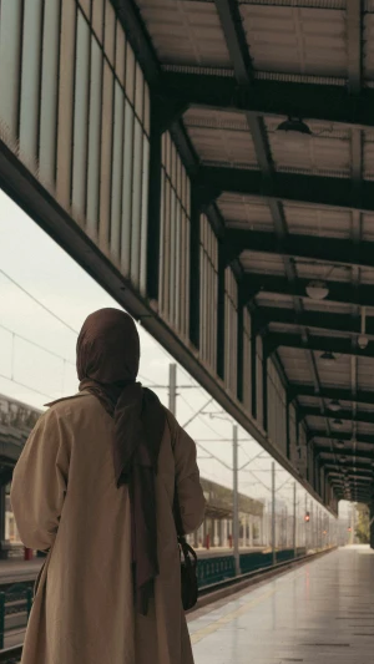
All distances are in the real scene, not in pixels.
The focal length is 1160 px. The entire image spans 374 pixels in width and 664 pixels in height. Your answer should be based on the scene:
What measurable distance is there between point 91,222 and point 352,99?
5082mm

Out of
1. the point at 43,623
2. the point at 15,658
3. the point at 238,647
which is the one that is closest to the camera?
the point at 43,623

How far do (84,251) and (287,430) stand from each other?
1357 inches

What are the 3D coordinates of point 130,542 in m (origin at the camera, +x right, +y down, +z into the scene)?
(-0.17, 0.65, 3.54)

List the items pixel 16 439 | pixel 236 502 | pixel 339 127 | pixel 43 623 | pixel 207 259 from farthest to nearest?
1. pixel 236 502
2. pixel 16 439
3. pixel 207 259
4. pixel 339 127
5. pixel 43 623

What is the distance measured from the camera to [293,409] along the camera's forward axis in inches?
2040

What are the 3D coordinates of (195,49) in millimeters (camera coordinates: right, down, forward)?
(120, -4174, 17392)

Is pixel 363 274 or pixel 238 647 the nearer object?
pixel 238 647

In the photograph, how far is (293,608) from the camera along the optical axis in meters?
18.9

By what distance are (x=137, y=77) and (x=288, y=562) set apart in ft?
152

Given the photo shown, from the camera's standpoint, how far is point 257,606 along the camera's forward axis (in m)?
19.5

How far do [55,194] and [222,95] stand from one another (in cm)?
628

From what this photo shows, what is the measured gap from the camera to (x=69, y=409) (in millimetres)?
3643

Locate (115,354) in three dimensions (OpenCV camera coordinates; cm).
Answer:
(-23, 7, 373)

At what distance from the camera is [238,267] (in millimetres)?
29446

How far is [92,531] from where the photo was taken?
3554mm

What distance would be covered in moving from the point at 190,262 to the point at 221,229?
14.3 ft

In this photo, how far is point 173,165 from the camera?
20.4 meters

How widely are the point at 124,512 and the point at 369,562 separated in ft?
176

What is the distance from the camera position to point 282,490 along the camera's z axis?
243 ft

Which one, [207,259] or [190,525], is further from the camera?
[207,259]

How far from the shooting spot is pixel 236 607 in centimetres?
1907

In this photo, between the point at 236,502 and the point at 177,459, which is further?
the point at 236,502
